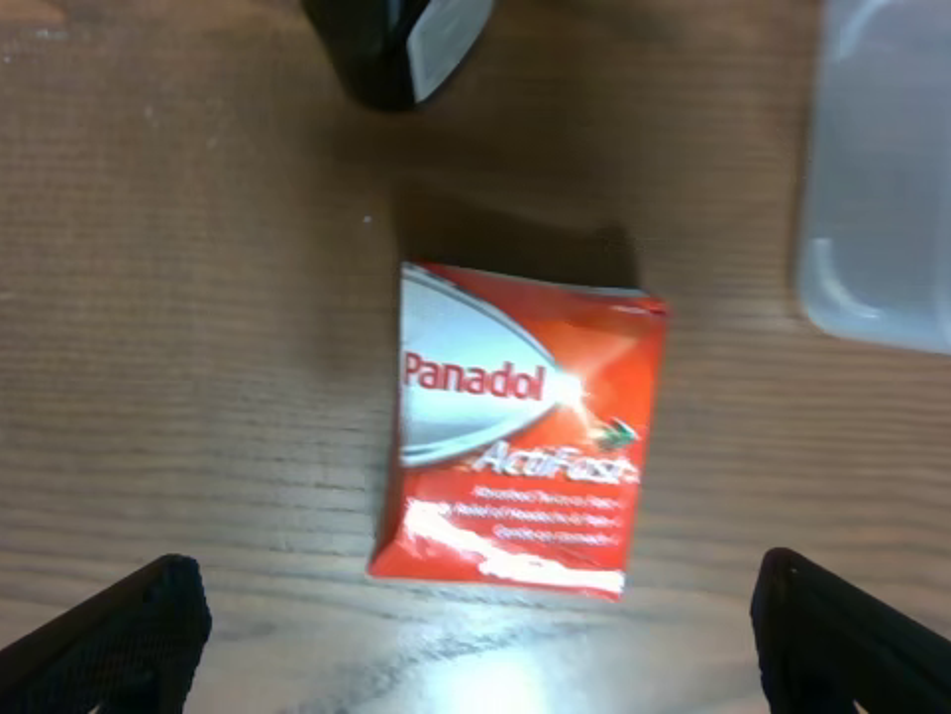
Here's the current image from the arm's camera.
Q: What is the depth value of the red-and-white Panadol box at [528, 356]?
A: Roughly 163mm
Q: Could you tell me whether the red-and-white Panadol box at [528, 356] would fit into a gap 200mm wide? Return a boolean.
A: True
